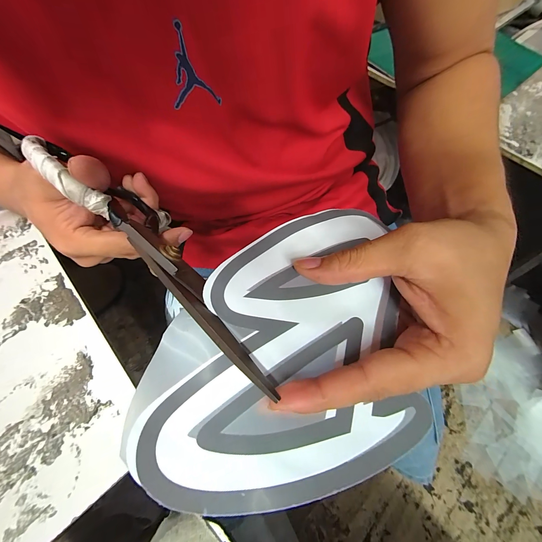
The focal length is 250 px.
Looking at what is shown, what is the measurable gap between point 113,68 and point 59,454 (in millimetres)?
277

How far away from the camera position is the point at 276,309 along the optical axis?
0.479ft

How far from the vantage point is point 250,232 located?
314mm

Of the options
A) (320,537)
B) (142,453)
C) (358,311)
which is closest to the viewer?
(142,453)

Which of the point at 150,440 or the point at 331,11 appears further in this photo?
the point at 331,11

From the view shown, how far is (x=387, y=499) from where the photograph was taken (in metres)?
0.775

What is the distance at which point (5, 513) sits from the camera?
0.517 feet

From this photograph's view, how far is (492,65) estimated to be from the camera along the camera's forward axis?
0.739ft

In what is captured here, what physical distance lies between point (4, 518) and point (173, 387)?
0.153 metres

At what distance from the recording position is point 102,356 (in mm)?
202

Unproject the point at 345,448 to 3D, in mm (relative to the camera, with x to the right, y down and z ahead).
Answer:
(33, 80, 112)

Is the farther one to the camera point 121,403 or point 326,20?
point 121,403

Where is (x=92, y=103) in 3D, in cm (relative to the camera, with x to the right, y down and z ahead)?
(-13.5, -12.7, 18.9)

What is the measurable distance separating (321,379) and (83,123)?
0.246m

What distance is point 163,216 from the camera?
0.226m

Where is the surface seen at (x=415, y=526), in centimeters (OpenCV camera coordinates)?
(43.7, 76.8, 75.2)

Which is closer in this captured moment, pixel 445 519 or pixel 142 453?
pixel 142 453

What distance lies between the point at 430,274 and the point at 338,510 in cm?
97.6

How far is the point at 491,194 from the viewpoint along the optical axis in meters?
0.160

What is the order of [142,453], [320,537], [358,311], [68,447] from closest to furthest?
[142,453] < [358,311] < [68,447] < [320,537]

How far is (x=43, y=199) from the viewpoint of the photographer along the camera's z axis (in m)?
0.177

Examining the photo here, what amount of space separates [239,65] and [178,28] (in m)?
0.045

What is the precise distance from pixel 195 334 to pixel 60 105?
7.54 inches
